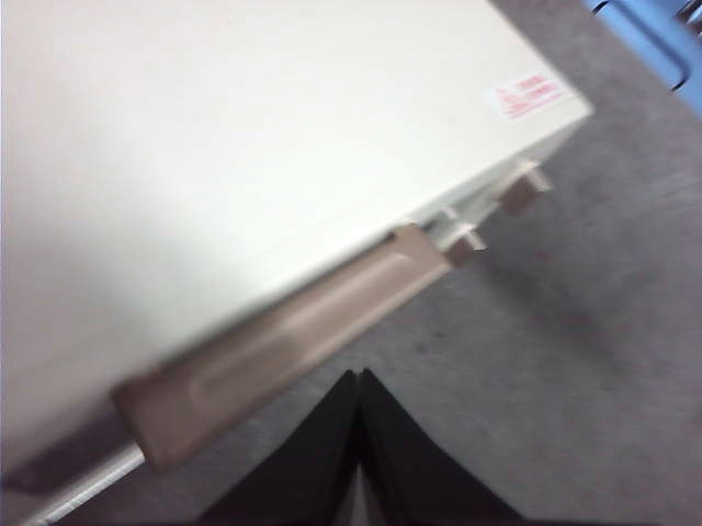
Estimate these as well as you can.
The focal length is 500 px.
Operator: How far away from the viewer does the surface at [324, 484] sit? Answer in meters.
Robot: About 0.080 m from the camera.
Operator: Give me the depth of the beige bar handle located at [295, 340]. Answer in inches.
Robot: Estimated at 6.9 in.
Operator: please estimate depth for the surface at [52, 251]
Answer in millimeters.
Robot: Looks like 150 mm.
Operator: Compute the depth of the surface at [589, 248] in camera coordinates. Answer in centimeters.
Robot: It's 53.5 cm away.
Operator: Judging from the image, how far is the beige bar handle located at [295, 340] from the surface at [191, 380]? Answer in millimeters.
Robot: 37 mm
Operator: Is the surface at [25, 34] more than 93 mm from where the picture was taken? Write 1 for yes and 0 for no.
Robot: 1
